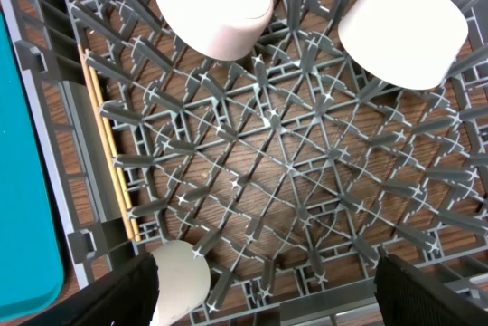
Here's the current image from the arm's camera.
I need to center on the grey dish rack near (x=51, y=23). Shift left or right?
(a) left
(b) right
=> (a)
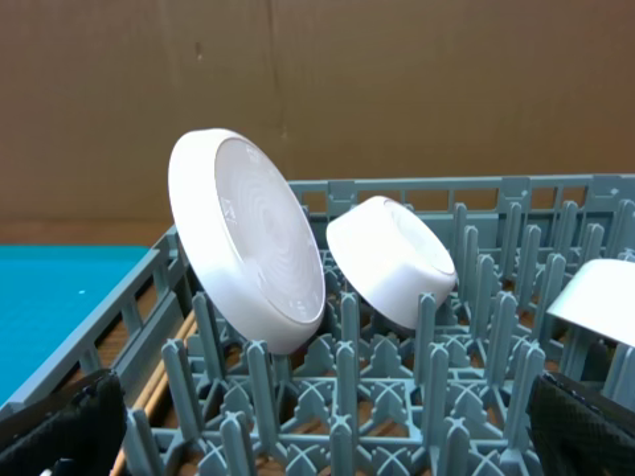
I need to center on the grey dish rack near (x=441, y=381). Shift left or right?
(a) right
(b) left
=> (a)
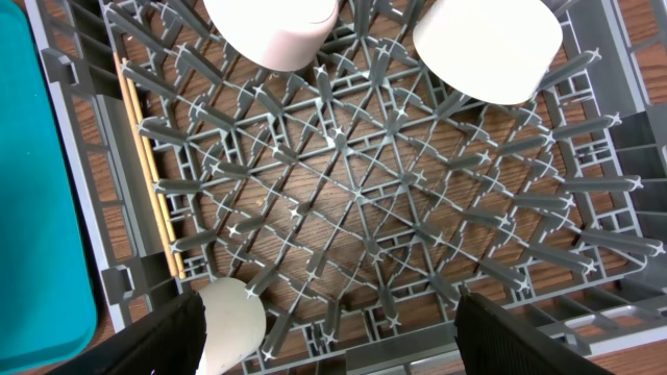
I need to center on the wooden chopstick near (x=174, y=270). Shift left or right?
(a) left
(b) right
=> (a)
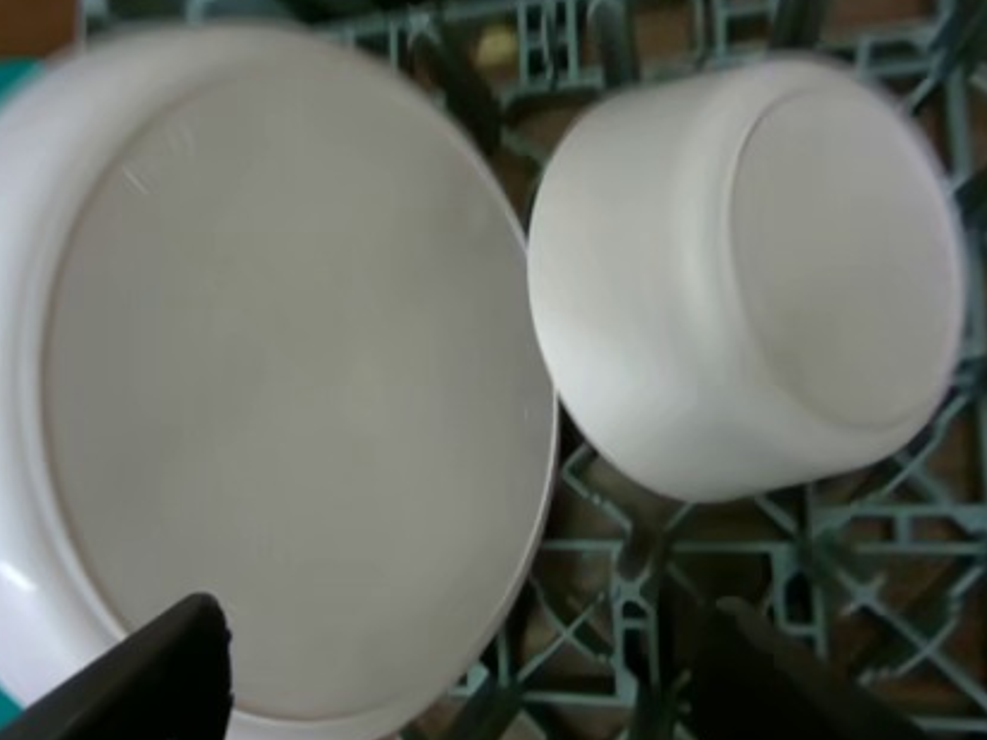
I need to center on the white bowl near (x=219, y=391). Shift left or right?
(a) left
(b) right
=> (a)
